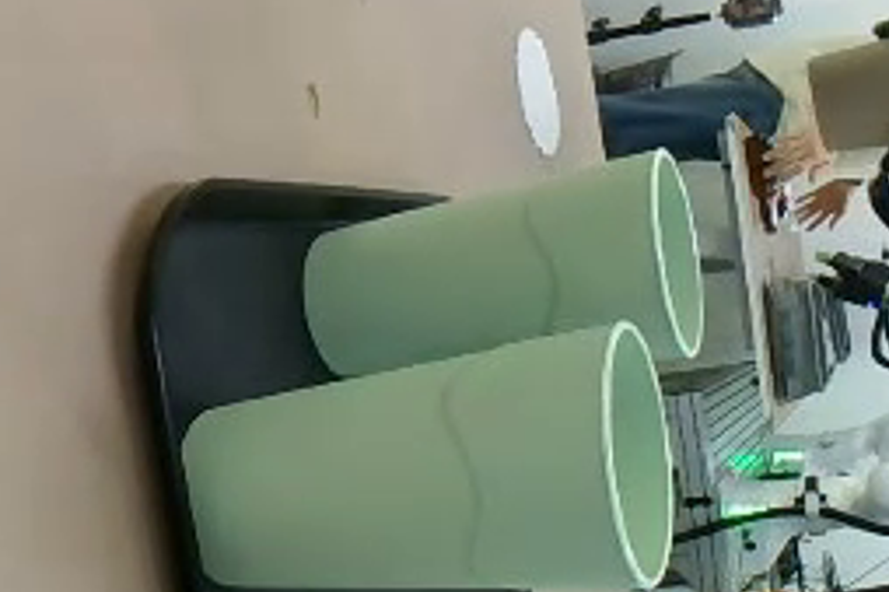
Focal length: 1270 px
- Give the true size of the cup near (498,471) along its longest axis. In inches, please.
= 6.5
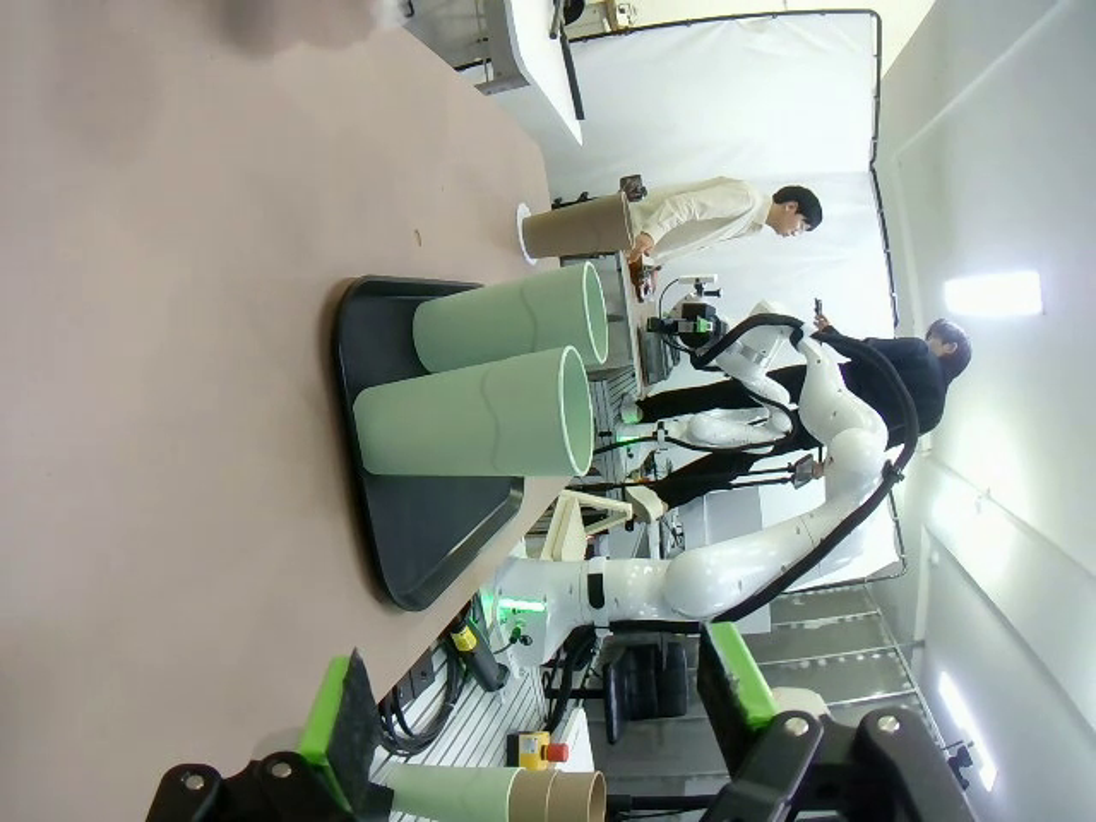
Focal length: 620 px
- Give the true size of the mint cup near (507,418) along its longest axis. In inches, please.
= 6.4
